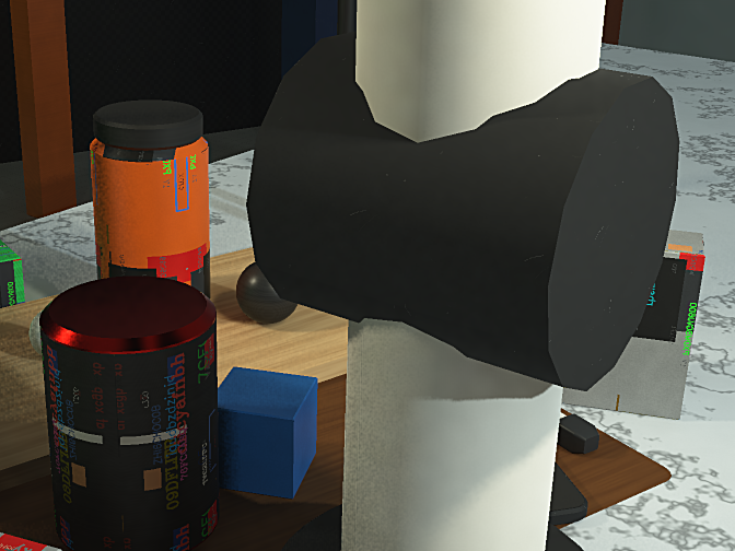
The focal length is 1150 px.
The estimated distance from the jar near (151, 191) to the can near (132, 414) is 0.227 m.
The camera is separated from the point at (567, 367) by 0.350 m.
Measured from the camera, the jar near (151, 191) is 0.667 m away.
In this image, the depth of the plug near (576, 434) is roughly 0.598 m.
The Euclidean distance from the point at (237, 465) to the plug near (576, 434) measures 0.176 m.
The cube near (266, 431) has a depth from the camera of 0.543 m.
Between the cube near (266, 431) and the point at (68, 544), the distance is 0.102 m.
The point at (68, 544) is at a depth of 0.504 m.
